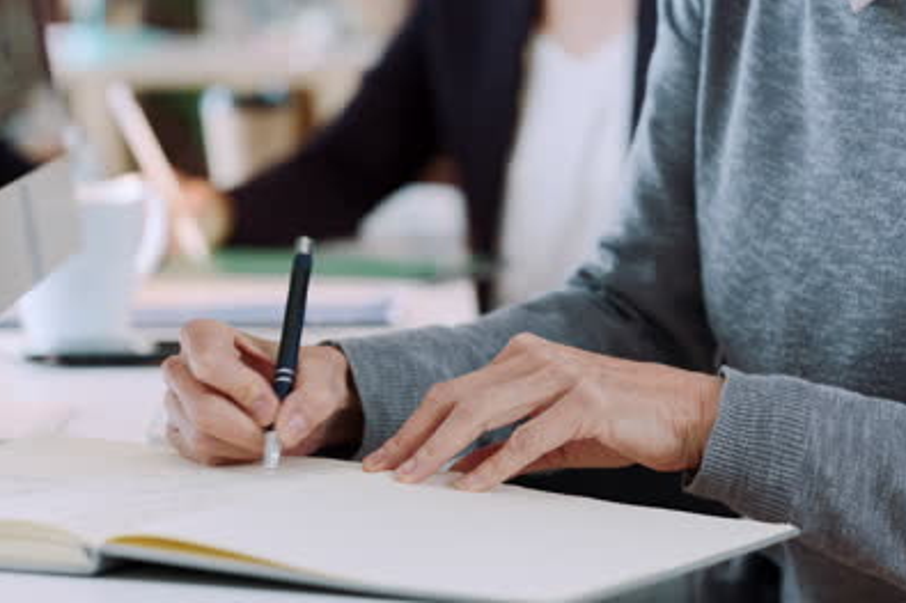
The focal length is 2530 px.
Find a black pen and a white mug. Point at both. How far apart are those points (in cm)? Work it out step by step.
Black pen: at (290, 340), depth ≈ 129.8 cm
White mug: at (99, 273), depth ≈ 168.0 cm
Offset across the image ≈ 14.6 cm
Depth offset = 168.0 - 129.8 = 38.2 cm
Distance = √(offset across the image² + depth offset²) = √(14.6² + 38.2²) = 40.9 cm
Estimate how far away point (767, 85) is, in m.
1.449
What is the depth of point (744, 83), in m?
1.458
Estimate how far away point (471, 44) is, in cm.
245.2
